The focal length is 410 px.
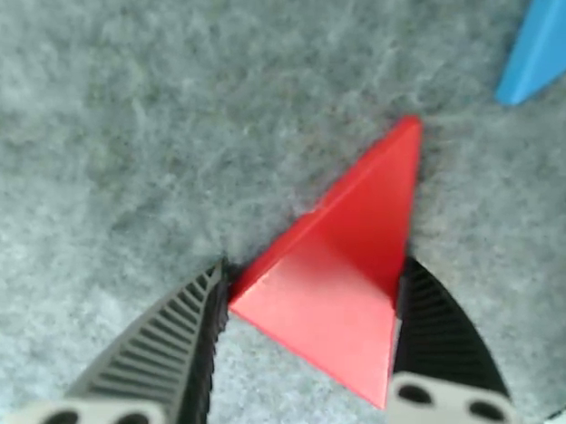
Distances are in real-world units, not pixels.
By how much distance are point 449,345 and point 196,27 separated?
0.267ft

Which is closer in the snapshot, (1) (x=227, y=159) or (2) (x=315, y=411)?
(1) (x=227, y=159)

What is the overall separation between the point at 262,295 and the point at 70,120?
60mm

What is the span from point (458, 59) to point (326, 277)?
58 millimetres

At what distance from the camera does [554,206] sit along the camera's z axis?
4.33 inches

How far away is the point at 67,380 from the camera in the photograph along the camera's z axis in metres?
0.120

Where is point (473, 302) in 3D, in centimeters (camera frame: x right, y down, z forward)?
(5.5, 2.6, 12.2)

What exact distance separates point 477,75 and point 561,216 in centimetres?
4.9

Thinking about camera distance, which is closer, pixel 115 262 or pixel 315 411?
pixel 115 262

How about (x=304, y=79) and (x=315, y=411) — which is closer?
(x=304, y=79)

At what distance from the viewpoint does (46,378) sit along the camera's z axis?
4.67 inches

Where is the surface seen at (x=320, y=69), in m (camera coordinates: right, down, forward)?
(0.008, -0.030, 0.087)

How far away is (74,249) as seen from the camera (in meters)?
0.102

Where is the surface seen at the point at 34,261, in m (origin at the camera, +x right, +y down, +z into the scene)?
(-0.062, 0.012, 0.102)

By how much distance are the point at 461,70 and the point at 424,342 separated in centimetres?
5.9

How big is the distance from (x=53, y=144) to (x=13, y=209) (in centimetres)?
2.0

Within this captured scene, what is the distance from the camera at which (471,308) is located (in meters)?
0.123

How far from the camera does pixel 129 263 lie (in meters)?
0.105

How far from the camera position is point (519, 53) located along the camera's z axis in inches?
3.39

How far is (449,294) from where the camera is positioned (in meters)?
0.100

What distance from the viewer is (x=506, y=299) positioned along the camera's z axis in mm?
123
